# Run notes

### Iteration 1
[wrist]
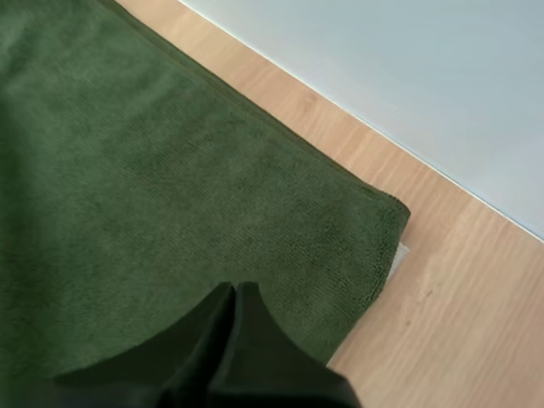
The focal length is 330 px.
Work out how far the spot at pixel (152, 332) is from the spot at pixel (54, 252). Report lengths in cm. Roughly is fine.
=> 9
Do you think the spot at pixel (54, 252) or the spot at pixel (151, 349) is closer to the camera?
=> spot at pixel (151, 349)
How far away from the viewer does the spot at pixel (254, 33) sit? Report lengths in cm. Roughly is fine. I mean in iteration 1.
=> 27
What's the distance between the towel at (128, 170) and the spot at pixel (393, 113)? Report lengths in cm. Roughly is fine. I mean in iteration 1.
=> 19

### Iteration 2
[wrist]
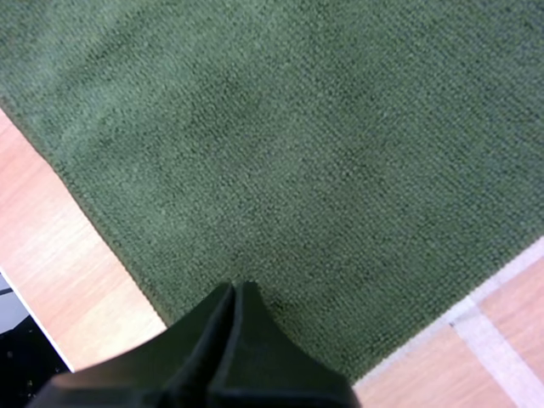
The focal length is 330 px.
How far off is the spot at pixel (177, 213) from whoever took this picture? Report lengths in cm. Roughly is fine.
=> 12
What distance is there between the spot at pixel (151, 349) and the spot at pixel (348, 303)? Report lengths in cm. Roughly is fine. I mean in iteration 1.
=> 16
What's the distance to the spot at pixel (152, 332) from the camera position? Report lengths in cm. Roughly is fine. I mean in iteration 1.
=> 20

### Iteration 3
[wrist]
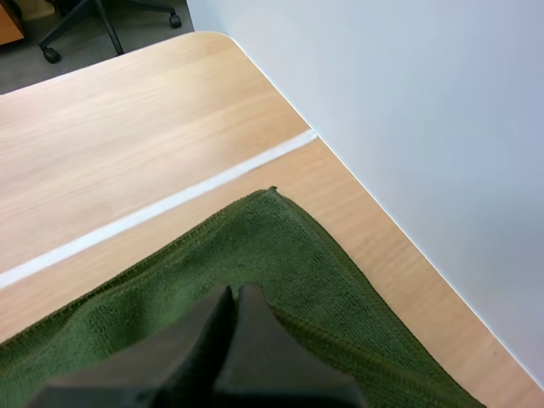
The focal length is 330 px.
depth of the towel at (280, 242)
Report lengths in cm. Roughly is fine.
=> 23
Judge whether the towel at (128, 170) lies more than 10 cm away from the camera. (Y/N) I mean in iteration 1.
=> Y.

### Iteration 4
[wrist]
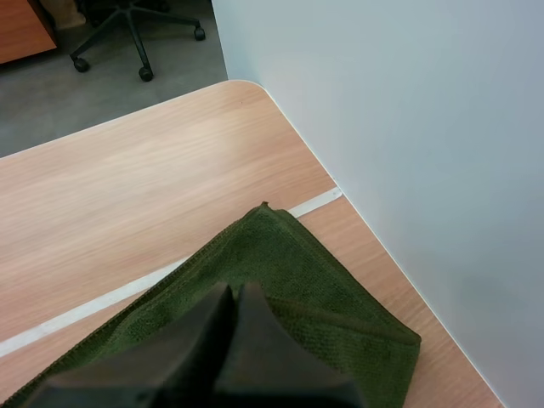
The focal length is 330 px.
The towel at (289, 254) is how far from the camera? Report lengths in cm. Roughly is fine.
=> 29
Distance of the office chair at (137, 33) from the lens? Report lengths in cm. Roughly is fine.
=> 159

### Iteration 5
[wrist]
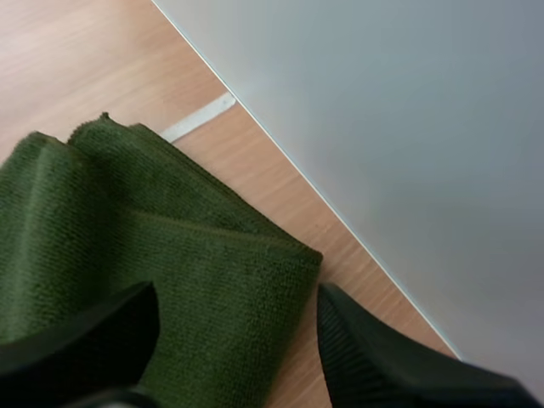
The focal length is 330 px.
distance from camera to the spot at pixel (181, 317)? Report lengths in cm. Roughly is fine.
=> 16
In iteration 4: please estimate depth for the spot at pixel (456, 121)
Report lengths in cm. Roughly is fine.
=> 16
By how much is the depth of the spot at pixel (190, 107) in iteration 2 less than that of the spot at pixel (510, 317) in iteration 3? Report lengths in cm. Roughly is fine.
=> 6

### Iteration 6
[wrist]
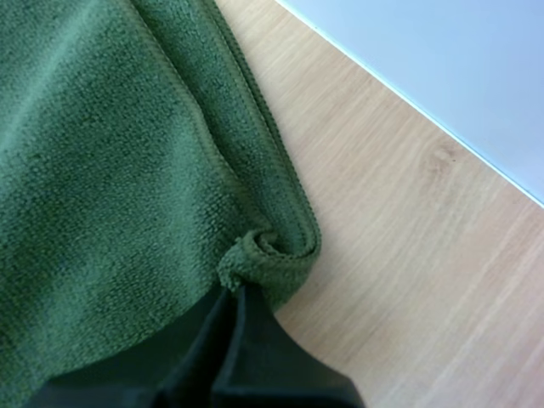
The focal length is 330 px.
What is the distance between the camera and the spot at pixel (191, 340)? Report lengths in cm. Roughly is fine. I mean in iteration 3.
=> 7
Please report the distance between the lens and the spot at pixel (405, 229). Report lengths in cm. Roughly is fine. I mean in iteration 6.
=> 14
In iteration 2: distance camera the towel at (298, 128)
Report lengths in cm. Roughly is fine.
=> 12
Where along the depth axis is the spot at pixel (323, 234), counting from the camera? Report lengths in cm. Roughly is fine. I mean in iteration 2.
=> 12
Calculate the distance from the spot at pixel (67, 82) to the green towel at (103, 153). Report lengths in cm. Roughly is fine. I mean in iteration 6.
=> 3
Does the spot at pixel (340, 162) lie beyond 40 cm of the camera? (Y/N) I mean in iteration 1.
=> N.
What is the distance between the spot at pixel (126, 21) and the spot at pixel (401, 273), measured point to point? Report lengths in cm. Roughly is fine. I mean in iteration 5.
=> 28
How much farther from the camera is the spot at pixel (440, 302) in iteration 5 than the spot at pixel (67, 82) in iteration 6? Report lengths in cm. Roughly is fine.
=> 2
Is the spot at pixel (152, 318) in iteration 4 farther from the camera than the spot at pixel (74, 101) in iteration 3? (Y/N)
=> N.
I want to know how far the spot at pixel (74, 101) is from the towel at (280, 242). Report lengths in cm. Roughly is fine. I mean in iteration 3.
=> 27
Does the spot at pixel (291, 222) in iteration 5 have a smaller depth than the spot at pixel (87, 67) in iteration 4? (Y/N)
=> Y.
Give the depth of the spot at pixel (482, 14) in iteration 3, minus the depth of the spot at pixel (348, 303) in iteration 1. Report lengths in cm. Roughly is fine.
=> -8
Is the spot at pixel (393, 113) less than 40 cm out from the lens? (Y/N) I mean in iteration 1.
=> Y.
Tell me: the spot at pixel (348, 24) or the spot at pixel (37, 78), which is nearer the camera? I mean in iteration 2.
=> spot at pixel (348, 24)
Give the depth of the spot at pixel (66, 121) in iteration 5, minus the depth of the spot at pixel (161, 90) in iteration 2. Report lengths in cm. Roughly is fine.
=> 10
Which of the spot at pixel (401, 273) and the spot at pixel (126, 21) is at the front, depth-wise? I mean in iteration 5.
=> spot at pixel (401, 273)
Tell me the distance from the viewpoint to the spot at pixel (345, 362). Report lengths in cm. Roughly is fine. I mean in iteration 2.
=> 11
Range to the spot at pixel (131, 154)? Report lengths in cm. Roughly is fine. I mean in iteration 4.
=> 37
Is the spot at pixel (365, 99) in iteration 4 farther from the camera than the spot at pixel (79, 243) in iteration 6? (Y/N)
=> Y.
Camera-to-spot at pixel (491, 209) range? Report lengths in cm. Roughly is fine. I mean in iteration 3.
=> 16
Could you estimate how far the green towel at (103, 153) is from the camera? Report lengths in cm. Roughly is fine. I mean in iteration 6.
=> 14
